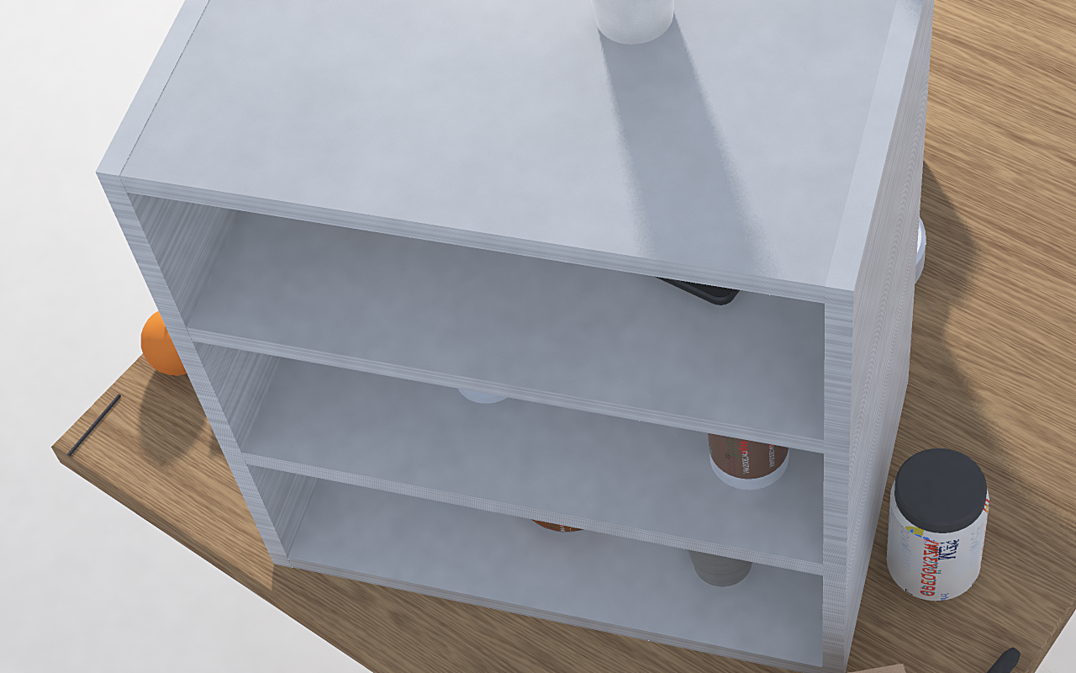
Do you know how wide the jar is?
0.2 feet
